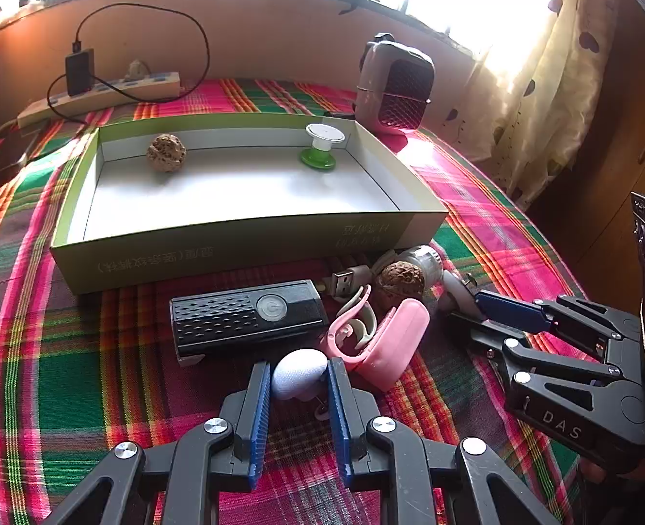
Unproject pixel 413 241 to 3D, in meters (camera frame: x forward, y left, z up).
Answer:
(0.211, -0.066, 0.016)

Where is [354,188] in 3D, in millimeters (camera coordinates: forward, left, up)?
(251, -28, 64)

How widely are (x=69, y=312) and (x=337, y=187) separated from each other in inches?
8.36

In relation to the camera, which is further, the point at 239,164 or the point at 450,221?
the point at 450,221

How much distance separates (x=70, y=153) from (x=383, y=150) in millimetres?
301

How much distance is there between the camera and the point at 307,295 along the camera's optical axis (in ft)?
0.43

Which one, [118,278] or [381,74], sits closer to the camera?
[118,278]

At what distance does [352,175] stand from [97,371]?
0.24m

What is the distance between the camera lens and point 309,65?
49.2cm

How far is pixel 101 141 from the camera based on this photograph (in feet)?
0.59

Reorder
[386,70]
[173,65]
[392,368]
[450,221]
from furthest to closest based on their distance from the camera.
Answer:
1. [173,65]
2. [386,70]
3. [450,221]
4. [392,368]

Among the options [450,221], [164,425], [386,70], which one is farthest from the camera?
[386,70]

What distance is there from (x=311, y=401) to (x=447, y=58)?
0.78 m

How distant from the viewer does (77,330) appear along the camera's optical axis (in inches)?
4.20

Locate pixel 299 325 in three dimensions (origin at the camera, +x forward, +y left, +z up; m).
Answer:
(0.122, 0.010, -0.026)

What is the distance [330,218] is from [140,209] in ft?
0.41

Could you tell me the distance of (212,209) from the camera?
0.19 m

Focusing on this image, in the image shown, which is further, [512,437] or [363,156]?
[363,156]

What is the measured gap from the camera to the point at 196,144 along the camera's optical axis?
22.9 centimetres

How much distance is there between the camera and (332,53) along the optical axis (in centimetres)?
48.4

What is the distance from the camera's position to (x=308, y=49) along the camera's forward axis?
1.525 feet

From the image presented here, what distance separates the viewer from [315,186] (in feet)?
0.77

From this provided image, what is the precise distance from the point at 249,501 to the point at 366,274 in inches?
4.85
